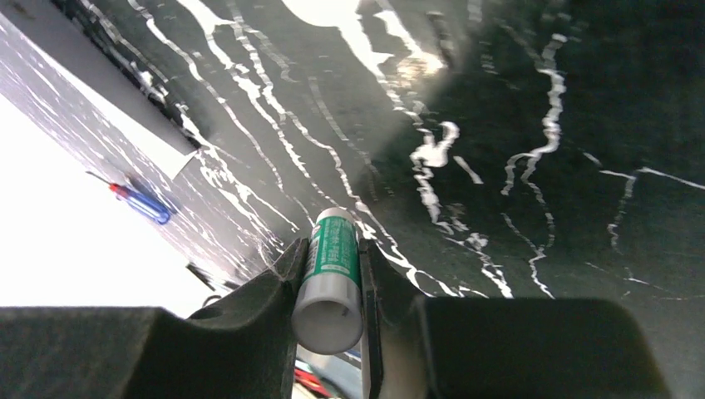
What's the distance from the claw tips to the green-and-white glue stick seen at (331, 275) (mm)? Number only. 42
